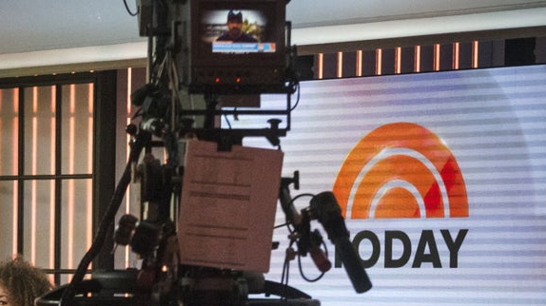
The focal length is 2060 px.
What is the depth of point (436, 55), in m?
10.531
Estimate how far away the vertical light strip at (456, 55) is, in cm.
1042.2
